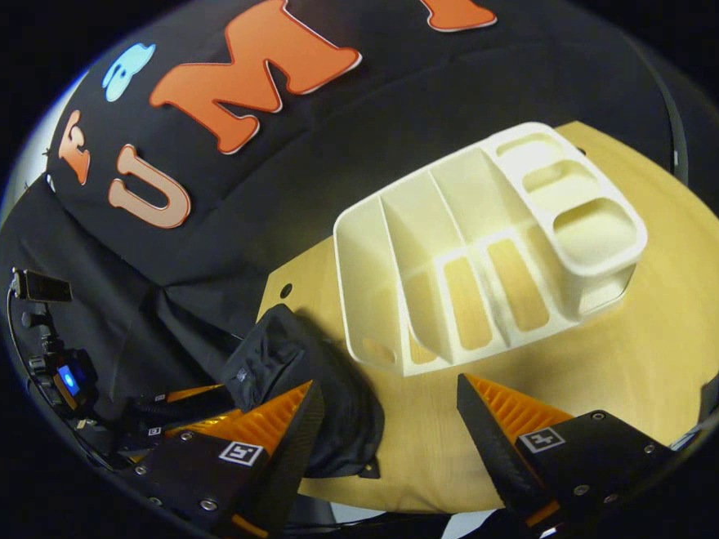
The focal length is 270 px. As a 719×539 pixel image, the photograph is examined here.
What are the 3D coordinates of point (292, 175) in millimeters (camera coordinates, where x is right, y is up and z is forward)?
(-152, 238, 543)

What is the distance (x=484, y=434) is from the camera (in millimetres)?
82

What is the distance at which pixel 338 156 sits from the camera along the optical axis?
1.660 ft

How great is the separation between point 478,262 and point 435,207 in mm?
123

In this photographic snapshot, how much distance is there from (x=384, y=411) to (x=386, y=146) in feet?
1.827

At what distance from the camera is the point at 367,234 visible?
40.9cm

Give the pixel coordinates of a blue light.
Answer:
(66, 378)

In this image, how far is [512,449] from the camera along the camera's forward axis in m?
0.058

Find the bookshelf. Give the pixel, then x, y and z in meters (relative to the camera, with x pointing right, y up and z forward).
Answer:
(489, 251), at (0.211, 0.033, 0.387)

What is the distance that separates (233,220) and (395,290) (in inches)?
19.52

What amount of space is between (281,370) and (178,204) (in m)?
0.559

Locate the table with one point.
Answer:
[669, 317]

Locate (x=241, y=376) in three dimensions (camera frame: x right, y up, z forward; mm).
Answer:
(-261, -259, 484)

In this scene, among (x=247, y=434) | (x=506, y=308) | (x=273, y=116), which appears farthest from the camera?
(x=273, y=116)

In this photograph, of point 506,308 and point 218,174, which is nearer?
point 506,308

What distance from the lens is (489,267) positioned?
37.4cm

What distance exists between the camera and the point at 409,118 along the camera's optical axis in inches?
16.78

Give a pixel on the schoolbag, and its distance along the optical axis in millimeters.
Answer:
(293, 366), 403 millimeters

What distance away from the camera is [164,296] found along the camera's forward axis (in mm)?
886

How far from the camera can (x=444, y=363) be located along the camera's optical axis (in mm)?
341

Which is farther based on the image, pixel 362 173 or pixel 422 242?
pixel 362 173
